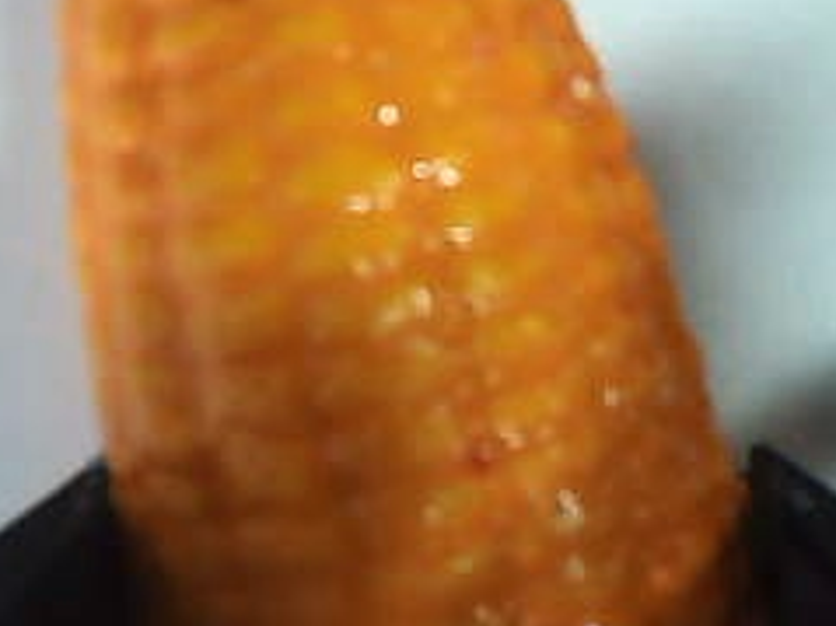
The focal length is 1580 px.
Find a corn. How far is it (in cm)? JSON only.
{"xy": [365, 358], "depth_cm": 10.6}
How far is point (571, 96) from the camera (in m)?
0.117
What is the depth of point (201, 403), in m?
0.110
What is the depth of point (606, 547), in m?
0.108
